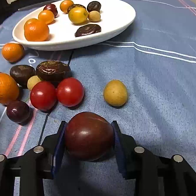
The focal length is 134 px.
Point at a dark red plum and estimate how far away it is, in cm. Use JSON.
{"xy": [89, 135], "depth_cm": 9.1}
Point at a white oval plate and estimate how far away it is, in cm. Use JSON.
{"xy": [117, 28], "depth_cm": 17.0}
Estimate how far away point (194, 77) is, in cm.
14.6
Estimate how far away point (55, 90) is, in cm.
13.9
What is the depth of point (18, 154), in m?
0.116
